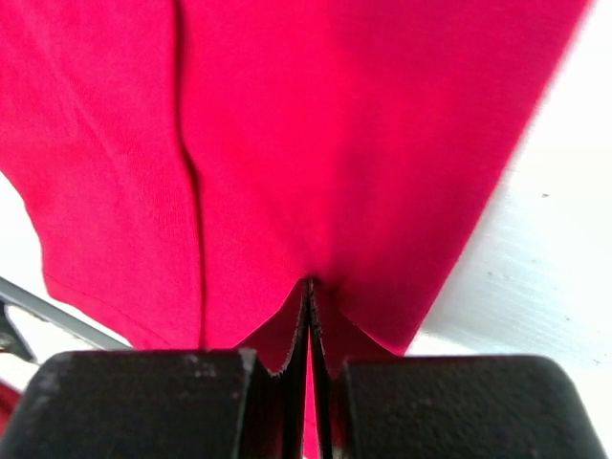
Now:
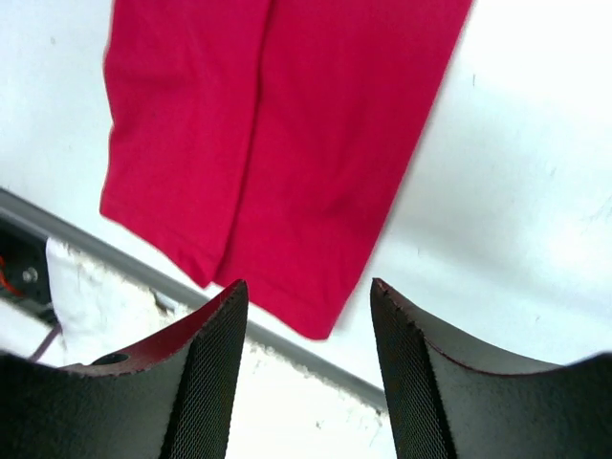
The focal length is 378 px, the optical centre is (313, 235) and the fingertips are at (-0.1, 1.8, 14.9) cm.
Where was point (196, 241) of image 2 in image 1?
[162, 335]
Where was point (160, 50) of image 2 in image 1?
[40, 113]
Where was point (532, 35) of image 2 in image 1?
out of view
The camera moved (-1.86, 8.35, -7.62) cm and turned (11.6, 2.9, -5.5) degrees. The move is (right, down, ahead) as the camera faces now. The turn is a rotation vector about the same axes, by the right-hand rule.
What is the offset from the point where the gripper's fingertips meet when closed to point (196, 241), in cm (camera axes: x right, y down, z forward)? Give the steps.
Match in image 1: (162, 335)
Lens distortion: small
Without the rotation = (162, 335) rotated by (-11.6, -2.9, 5.5) degrees = (113, 408)
Parallax in y = 408 - 241 = 167 px
Pixels from centre = 408 - 235 = 173 px
Depth = (focal length × move down - pixels from centre × move ahead) / parallax = (378 × 8.35 - 173 × (-7.62)) / 167 = (3156.3 - (-1318.26)) / 167 = 4474.56 / 167 = 26.8 cm
Right of the camera = (x - centre x) × depth / focal length = (196 - 313) × 26.8 / 378 = -8.3 cm
Down from the camera = (y - centre y) × depth / focal length = (241 - 235) × 26.8 / 378 = 0.4 cm
Offset = (right, down, depth) - fingertips = (-8.3, 0.4, 26.8) - (-0.1, 1.8, 14.9) = (-8.2, -1.4, 11.9) cm
Between the fingers? no
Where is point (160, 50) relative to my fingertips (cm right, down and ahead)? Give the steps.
Match in image 1: (40, 113)
Lens distortion: small
Without the rotation = (40, 113) rotated by (-11.6, -2.9, 5.5) degrees = (34, 165)
Parallax in x = 34 - 160 = -126 px
Pixels from centre = 34 - 313 = -279 px
Depth = (focal length × move right - pixels from centre × move ahead) / parallax = (378 × (-1.86) - (-279) × (-7.62)) / (-126) = (-703.08 - 2125.98) / (-126) = -2829.06 / (-126) = 22.5 cm
Right of the camera ≈ -9.3 cm
Down from the camera ≈ -11.2 cm
Offset = (right, down, depth) - fingertips = (-9.3, -11.2, 22.5) - (-0.1, 1.8, 14.9) = (-9.2, -13.0, 7.6) cm
Between the fingers? no
